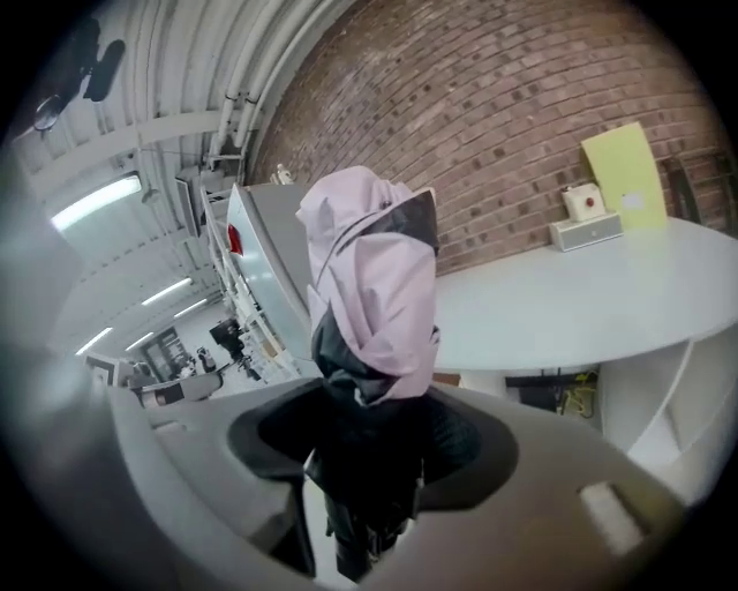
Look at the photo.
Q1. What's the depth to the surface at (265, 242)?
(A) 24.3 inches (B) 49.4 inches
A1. A

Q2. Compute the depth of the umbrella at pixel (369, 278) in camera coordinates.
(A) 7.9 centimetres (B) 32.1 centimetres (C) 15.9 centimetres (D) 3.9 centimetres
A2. A

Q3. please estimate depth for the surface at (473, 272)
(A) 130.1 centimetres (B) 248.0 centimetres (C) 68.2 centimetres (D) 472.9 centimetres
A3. C

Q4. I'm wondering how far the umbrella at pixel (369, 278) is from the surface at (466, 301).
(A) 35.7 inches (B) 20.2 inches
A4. B

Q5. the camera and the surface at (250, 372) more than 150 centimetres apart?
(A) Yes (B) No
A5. A

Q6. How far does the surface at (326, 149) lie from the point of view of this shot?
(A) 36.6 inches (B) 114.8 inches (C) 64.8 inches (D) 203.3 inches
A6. A

